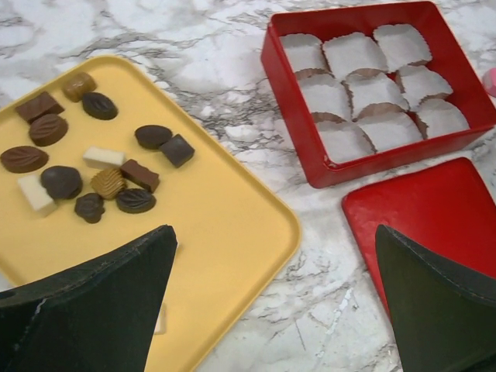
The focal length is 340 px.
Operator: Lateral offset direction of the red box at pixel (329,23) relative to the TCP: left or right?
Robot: Right.
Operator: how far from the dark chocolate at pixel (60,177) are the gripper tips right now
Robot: 26.2 centimeters.
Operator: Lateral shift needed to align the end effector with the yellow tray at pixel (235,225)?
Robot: Left by 4.9 centimeters.
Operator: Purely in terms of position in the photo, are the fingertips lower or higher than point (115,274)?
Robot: Higher.
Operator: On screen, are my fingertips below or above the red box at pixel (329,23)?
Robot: Below.
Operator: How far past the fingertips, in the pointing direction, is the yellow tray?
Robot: 11.7 centimeters.
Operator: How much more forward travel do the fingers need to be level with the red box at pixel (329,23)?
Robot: 36.0 centimeters.
